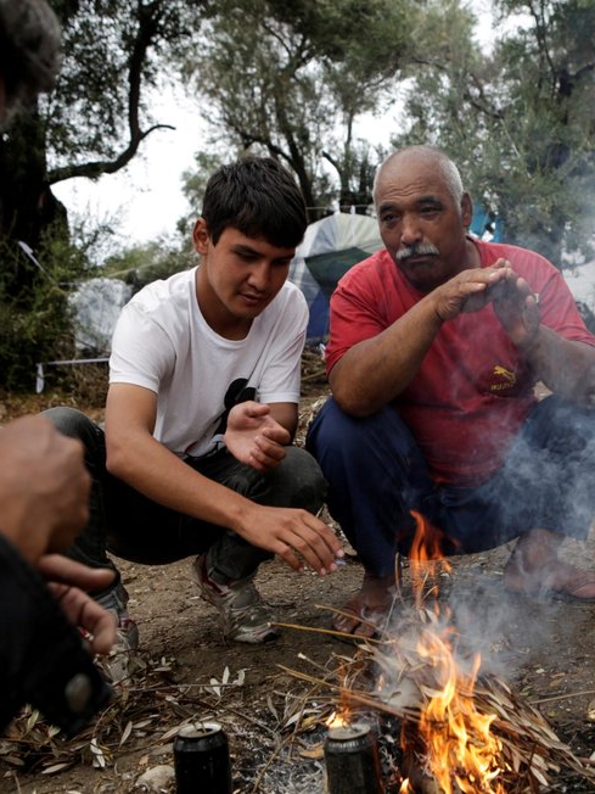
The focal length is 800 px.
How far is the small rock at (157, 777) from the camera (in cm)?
226.8
